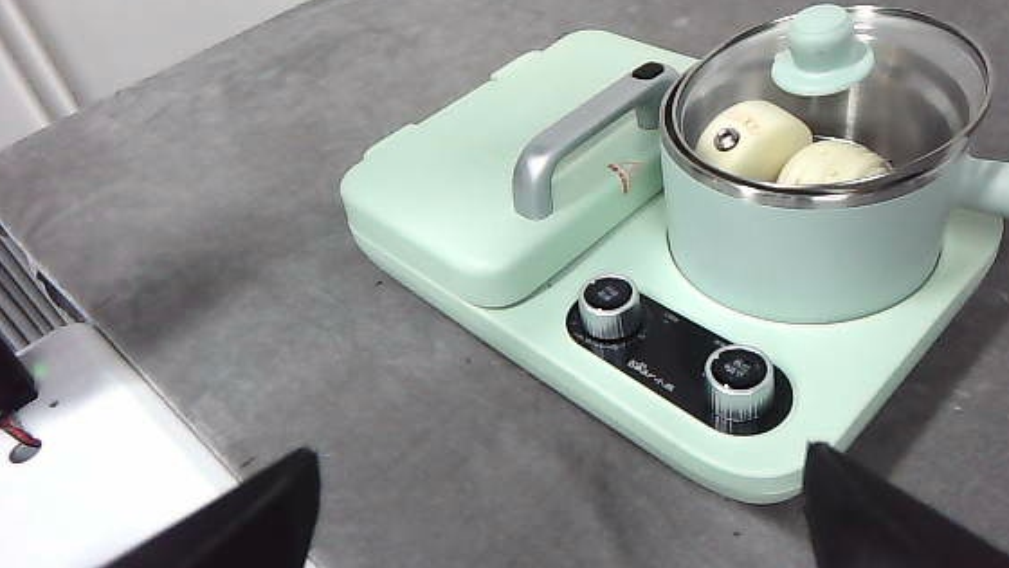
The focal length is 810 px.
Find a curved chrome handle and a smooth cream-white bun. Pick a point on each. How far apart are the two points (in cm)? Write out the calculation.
Curved chrome handle: at (575, 141), depth ≈ 47.0 cm
Smooth cream-white bun: at (752, 137), depth ≈ 44.3 cm
Offset across the image ≈ 9.6 cm
Depth offset = 47.0 − 44.3 = 2.7 cm
Total distance = √(offset across the image² + depth offset²) = √(9.6² + 2.7²) = 10.0 cm
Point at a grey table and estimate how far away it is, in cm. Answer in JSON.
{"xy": [274, 172], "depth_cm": 71.3}
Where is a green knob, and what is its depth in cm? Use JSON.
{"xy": [820, 44], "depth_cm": 38.4}
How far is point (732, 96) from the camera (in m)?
0.459
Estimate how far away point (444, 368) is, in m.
0.517
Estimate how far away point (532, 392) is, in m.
0.492
